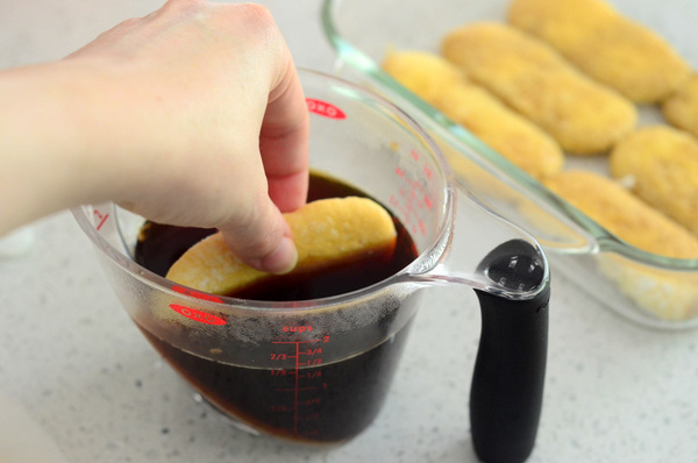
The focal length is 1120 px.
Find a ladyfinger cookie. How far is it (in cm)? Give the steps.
Location: (311, 239)
Endpoints: (169, 278), (390, 218)
Span in the image = sqrt((390 - 169)^2 + (278 - 218)^2) = 229 px
Actual span ≈ 7.6 cm
Distance from the camera = focal length * actual span / span in the image = 1120 * 7.6 / 229 = 37.2 cm
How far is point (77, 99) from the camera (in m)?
0.27
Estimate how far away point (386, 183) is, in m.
0.41
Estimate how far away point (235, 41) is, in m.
0.31
